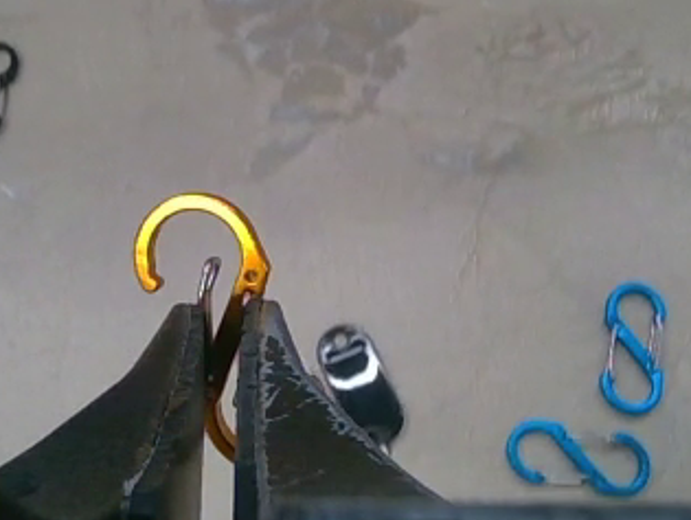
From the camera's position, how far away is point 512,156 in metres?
0.373

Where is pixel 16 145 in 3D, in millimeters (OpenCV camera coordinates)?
(-147, -51, 366)

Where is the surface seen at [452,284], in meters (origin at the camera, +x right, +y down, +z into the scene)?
(0.043, 0.009, 0.355)

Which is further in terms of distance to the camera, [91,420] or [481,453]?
[481,453]

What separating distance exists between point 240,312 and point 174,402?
1.60 inches

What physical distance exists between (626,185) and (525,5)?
0.320 feet

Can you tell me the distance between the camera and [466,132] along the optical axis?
0.376 metres

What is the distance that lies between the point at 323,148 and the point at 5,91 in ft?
0.488

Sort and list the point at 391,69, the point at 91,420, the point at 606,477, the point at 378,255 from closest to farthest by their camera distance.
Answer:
the point at 91,420 < the point at 606,477 < the point at 378,255 < the point at 391,69

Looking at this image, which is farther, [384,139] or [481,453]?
[384,139]

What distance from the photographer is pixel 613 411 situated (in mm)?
341

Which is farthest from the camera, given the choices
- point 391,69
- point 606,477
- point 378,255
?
point 391,69

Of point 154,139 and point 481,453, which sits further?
point 154,139

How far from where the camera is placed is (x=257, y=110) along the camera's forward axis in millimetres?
376

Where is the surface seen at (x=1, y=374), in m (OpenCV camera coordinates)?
(-0.138, 0.045, 0.336)

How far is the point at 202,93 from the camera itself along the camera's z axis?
1.241 feet

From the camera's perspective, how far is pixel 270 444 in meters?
0.086

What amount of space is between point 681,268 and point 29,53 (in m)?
0.301

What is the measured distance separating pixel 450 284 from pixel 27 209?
0.182 metres

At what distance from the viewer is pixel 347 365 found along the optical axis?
340 mm

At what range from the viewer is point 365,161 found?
37.0 centimetres

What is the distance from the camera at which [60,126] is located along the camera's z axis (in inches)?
14.58

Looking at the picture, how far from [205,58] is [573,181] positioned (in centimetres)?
17.2
